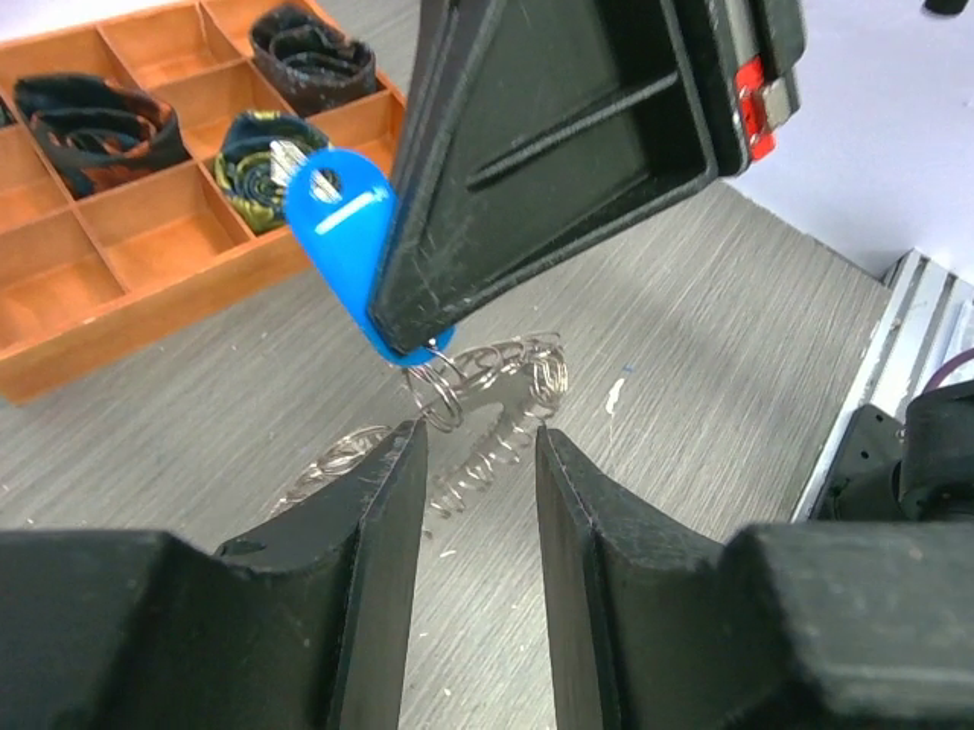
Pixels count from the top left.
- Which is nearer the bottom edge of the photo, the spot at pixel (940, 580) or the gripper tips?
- The spot at pixel (940, 580) is closer to the bottom edge than the gripper tips.
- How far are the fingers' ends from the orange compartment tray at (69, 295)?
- The gap is 38.6cm.
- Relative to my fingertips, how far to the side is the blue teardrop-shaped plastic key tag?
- My estimate is 2.6cm to the left.
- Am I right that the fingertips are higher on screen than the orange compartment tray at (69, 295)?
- No.
